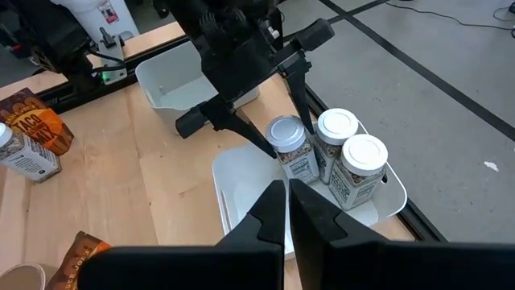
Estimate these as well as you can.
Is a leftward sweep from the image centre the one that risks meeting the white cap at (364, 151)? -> no
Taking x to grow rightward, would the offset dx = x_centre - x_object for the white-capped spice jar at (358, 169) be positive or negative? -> negative
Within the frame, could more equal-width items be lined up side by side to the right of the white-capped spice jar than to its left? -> no
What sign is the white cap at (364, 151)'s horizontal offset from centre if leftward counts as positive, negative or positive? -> negative
